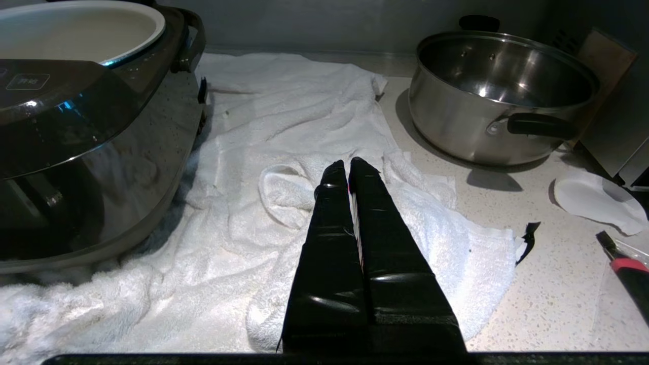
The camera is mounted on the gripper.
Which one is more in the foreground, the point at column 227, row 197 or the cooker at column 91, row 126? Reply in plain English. Between the point at column 227, row 197 and the cooker at column 91, row 126, the one closer to the camera is the cooker at column 91, row 126.
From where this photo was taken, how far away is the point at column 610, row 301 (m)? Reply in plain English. The point at column 610, row 301 is at a depth of 0.334 meters.
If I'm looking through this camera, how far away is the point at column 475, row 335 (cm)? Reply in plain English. The distance from the camera to the point at column 475, row 335 is 30.1 centimeters.
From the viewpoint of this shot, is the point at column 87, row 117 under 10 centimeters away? Nope.
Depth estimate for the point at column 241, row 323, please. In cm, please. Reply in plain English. The z-distance from the camera to the point at column 241, row 323 is 29.2 centimeters.
